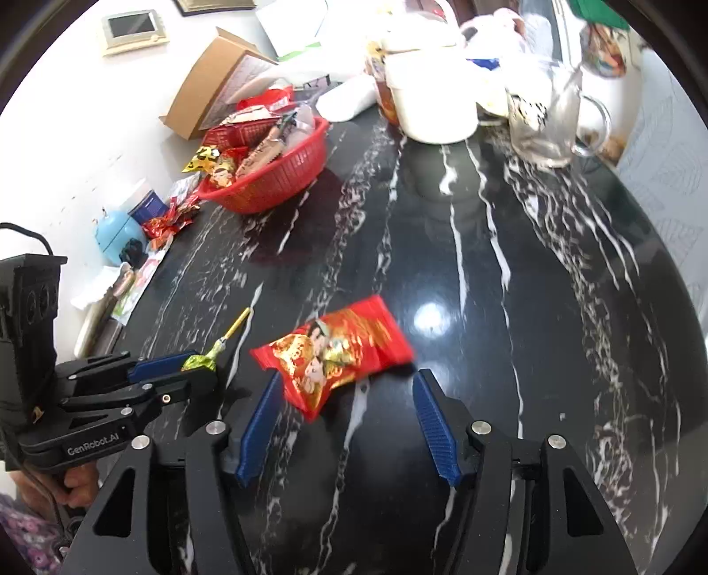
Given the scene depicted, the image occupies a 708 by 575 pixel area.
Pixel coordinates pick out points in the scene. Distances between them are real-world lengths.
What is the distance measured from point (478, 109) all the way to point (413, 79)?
0.522 feet

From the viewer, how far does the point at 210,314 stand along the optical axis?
0.730ft

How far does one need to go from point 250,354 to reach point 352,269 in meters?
0.095

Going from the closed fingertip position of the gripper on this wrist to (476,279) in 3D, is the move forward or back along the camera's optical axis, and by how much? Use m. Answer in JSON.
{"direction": "forward", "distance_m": 0.028}

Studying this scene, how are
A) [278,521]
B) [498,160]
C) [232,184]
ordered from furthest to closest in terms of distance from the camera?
1. [232,184]
2. [498,160]
3. [278,521]

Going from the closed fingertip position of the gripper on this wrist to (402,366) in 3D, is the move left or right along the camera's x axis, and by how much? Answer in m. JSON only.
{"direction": "right", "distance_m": 0.028}

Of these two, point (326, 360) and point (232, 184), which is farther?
point (232, 184)

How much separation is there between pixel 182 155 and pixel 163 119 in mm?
126

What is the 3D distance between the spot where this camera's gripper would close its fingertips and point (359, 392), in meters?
0.018

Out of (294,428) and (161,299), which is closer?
(294,428)

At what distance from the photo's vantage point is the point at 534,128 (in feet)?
0.556

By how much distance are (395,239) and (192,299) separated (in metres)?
0.205

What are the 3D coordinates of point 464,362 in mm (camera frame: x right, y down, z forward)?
(61, 32, 132)

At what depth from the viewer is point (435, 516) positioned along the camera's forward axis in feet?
0.302

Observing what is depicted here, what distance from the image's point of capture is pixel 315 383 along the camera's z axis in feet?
0.430

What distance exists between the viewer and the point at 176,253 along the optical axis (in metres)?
0.330

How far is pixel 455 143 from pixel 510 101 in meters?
0.094

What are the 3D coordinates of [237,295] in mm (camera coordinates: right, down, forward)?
(-95, -6, 222)

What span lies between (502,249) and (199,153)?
35.5cm

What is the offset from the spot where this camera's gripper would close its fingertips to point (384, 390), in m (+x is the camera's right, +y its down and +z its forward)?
(0.018, 0.010, 0.009)

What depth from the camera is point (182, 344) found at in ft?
0.702

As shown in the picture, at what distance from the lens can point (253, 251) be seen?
25.3cm

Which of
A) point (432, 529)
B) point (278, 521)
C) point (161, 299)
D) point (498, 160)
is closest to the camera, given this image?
point (432, 529)

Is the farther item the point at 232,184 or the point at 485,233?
the point at 232,184

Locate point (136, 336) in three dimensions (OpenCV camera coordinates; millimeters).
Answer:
(-254, 41, 254)

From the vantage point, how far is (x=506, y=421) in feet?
0.349

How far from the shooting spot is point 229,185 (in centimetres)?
23.3
